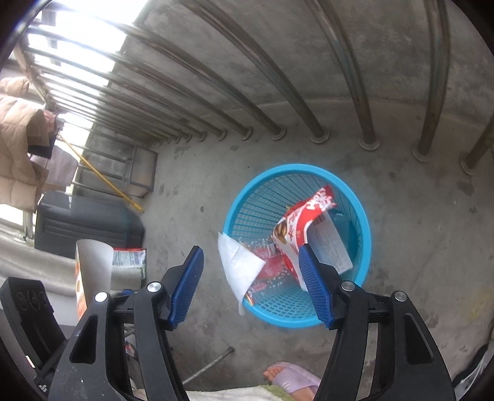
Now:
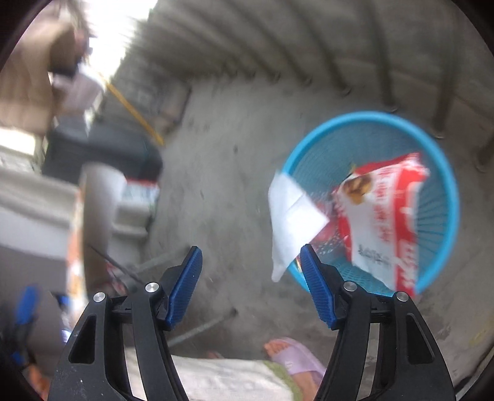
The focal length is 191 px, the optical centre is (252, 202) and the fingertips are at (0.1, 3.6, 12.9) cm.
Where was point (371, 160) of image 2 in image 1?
[301, 200]
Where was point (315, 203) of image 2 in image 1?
[255, 249]
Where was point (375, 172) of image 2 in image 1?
[289, 216]
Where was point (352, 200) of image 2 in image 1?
[281, 241]
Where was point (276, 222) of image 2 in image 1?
[226, 271]
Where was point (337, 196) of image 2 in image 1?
[274, 239]
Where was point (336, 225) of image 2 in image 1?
[282, 261]
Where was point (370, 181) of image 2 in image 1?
[286, 225]
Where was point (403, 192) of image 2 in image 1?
[301, 231]
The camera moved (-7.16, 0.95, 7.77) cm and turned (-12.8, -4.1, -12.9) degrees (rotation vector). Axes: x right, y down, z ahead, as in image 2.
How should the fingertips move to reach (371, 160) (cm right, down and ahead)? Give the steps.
Same point in image 1: (301, 200)
Lens distortion: too large to triangulate
Depth ≈ 27.2 cm
Right of the camera ≈ 20.2 cm
Down from the camera ≈ -7.2 cm
Offset = (right, down, depth) - fingertips = (20.2, -7.2, 27.2) - (0.1, 3.6, 12.9) = (20.1, -10.8, 14.3) cm
If I closed now, would that point be between the fingertips? no
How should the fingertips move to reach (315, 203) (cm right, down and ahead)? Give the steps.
Same point in image 1: (255, 249)
Lens distortion: small
Without the rotation = (255, 249) rotated by (12.8, 4.1, 12.9) degrees = (263, 207)
Parallax in x = 263 - 315 = -52 px
Pixels from centre = 263 - 252 = 11 px
Depth = (focal length × move right - pixels from centre × move ahead) / parallax = (191 × (-7.16) - 11 × 7.77) / (-52) = (-1367.56 - 85.47) / (-52) = -1453.03 / (-52) = 27.9 cm
Right of the camera ≈ 9.5 cm
Down from the camera ≈ 0.2 cm
Offset = (right, down, depth) - fingertips = (9.5, 0.2, 27.9) - (0.1, 3.6, 12.9) = (9.4, -3.4, 15.0) cm
If I closed now, would that point be between the fingertips? no
